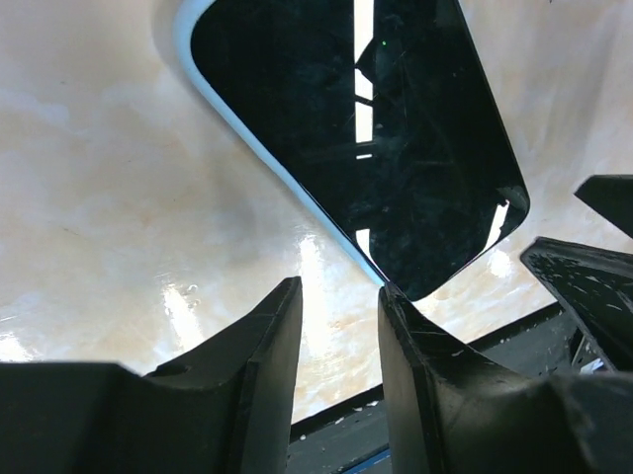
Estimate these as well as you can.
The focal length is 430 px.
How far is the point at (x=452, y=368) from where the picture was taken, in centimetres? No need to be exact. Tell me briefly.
From the lens, the point at (x=452, y=368) is about 7 centimetres away.

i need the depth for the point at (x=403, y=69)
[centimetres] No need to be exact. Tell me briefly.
The camera sees the point at (x=403, y=69) at a depth of 14 centimetres.

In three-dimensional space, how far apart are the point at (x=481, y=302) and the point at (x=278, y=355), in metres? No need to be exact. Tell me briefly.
The real-world distance between the point at (x=481, y=302) and the point at (x=278, y=355) is approximately 0.19 metres.

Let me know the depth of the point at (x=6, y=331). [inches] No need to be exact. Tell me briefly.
In camera coordinates, the point at (x=6, y=331) has a depth of 5 inches.

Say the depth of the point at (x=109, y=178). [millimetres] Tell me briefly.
From the lens, the point at (x=109, y=178) is about 124 millimetres away.

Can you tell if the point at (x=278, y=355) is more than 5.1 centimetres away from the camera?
Yes

